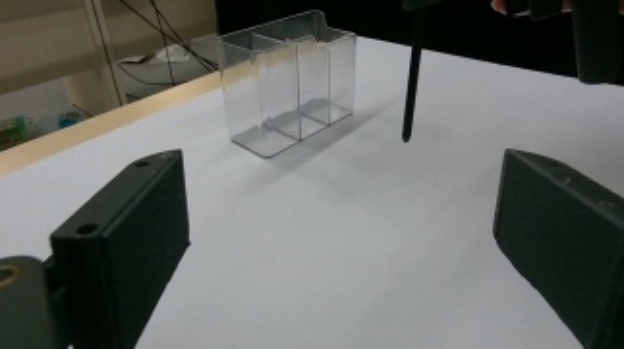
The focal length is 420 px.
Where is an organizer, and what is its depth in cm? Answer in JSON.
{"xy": [286, 81], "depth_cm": 35.9}
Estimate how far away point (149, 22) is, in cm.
154.4
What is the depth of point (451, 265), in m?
0.27
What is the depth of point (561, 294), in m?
0.08
